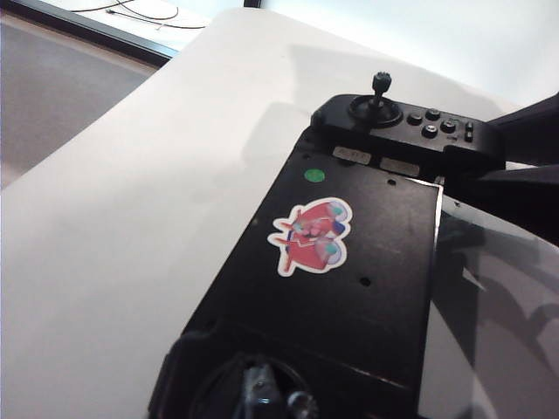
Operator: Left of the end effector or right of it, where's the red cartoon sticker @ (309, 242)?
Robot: right
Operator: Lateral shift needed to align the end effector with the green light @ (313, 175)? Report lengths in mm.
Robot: 21 millimetres to the right
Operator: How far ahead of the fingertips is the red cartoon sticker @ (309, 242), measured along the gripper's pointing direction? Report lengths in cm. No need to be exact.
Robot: ~8 centimetres
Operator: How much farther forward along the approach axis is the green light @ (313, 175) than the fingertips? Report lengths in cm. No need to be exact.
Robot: ~12 centimetres
